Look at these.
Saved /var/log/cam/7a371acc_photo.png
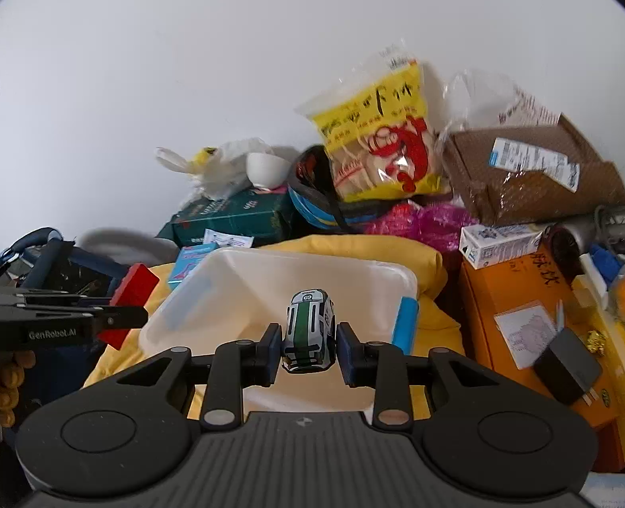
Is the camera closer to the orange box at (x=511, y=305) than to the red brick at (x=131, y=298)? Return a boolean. false
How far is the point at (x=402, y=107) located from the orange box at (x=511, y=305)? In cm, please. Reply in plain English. Close to 37.1 centimeters.
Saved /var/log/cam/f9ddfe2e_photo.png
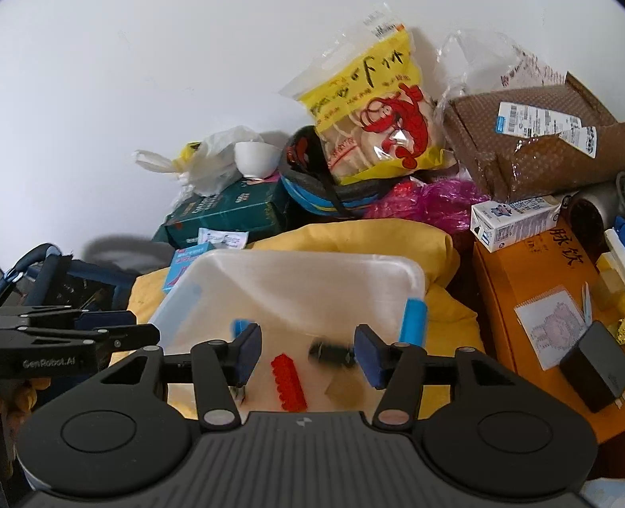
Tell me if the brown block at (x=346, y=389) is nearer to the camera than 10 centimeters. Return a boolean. false
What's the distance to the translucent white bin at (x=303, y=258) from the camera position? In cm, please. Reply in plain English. Maybe 31.2 centimeters.
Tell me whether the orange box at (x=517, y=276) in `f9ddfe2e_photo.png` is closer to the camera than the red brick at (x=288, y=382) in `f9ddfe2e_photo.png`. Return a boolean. true
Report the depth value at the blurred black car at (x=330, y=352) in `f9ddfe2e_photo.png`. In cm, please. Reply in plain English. I'd say 35.5 centimeters.
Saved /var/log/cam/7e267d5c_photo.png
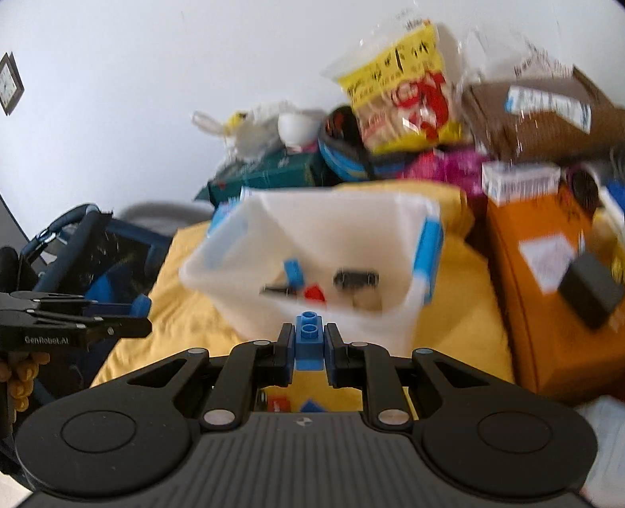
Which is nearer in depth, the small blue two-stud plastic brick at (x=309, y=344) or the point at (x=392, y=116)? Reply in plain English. the small blue two-stud plastic brick at (x=309, y=344)
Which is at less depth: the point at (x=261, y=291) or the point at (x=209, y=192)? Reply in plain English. Should be the point at (x=261, y=291).
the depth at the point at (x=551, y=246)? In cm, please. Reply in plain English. Roughly 25.8 centimeters from the viewpoint.
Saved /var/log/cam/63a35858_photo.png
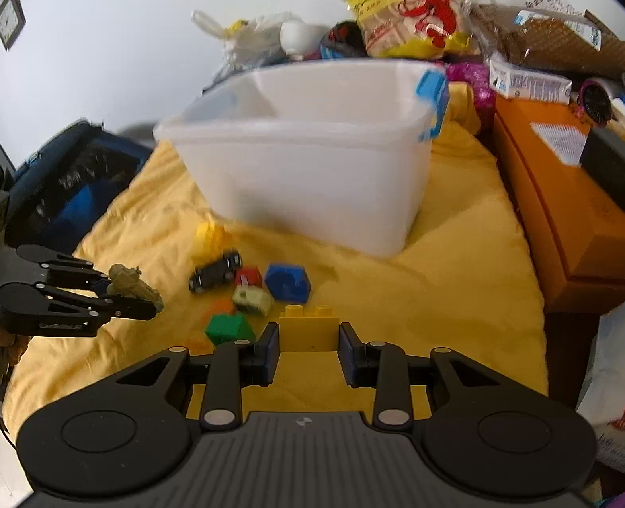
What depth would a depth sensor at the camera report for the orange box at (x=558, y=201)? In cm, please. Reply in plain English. The camera is 19.0 centimeters from the orange box at (x=558, y=201).
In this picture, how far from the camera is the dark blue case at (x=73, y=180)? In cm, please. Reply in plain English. The dark blue case at (x=73, y=180) sits about 56.9 centimeters away.
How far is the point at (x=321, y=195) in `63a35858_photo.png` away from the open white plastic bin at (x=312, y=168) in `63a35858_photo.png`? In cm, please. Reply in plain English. Approximately 2.9 centimeters.
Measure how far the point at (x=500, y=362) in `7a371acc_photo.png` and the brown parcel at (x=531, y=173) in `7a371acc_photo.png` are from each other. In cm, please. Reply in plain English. Somewhere around 23.8 centimeters.
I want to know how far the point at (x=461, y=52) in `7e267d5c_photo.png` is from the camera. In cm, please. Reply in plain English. 40.5 centimeters or so.
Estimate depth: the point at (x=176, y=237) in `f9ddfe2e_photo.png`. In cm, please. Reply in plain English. 61.6 centimeters from the camera.
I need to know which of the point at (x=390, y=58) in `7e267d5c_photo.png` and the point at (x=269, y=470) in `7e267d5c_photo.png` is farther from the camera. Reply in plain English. The point at (x=390, y=58) in `7e267d5c_photo.png` sits farther back.
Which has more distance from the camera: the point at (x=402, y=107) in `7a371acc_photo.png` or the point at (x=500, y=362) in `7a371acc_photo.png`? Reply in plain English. The point at (x=402, y=107) in `7a371acc_photo.png` is deeper.
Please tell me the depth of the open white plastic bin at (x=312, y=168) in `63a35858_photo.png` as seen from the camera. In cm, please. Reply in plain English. I'd say 22.3 centimeters.
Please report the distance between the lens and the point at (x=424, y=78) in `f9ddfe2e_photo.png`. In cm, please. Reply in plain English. I'd estimate 39.5 centimeters.
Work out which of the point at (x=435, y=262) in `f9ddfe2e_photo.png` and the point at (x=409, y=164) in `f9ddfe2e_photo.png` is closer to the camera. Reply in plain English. The point at (x=435, y=262) in `f9ddfe2e_photo.png` sits closer.
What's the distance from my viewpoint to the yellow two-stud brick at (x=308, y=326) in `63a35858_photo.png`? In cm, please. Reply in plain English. It's roughly 13.6 centimeters from the lens.
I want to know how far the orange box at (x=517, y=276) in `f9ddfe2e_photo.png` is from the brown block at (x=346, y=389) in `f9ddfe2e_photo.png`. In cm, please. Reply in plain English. Around 23.3 centimeters, point to point.
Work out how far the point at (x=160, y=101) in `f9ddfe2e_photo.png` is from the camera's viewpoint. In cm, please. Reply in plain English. It's 58.4 centimeters away.
